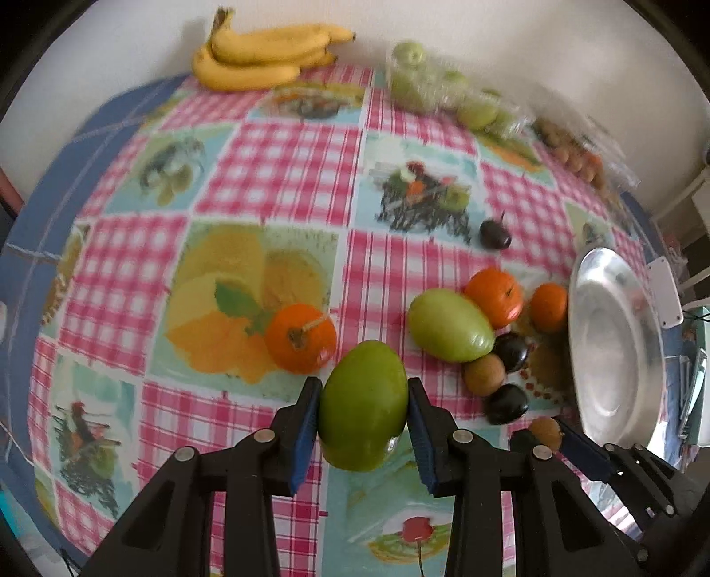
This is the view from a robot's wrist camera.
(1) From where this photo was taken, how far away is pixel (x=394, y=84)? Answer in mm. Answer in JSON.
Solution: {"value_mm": 226}
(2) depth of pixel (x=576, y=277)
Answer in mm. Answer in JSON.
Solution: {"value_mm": 170}
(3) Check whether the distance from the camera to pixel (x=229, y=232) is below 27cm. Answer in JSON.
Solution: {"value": true}
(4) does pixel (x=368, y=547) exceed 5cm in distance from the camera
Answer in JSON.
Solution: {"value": true}
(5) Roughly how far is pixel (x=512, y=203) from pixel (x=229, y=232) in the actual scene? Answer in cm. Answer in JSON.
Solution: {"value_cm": 25.8}
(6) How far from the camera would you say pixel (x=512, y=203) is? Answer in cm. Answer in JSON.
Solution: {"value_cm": 22.8}
